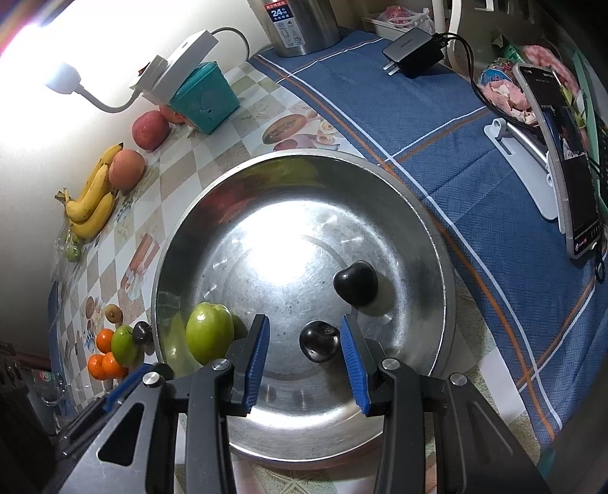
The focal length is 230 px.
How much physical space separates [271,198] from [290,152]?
0.149ft

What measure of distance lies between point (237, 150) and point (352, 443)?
0.293 metres

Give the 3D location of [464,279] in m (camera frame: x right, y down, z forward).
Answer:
(0.114, 0.013, 0.135)

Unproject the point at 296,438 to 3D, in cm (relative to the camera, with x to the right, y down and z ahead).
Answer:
(-0.5, 12.6, 13.1)

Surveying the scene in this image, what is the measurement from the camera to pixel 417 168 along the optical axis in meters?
0.169

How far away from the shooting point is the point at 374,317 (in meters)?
0.151

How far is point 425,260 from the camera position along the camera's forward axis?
0.127 metres

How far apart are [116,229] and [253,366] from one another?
38.3 centimetres

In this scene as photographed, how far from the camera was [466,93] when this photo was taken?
170 mm

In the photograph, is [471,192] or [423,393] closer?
[423,393]

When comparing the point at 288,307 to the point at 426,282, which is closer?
the point at 426,282

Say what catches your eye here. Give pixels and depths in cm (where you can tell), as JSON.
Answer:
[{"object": "steel bowl", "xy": [414, 236], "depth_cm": 13.4}, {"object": "green fruit", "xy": [209, 331], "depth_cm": 15.2}, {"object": "blue cloth", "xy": [437, 125], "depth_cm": 17.2}, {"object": "stand", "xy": [520, 166]}, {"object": "charger", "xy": [414, 51]}]

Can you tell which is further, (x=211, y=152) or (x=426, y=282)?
(x=211, y=152)

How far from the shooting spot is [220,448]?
0.137 ft

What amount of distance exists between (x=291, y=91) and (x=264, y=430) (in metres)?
0.370

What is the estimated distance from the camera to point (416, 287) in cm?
13.7

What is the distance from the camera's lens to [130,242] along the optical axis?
0.897ft

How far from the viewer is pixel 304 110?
0.738 feet
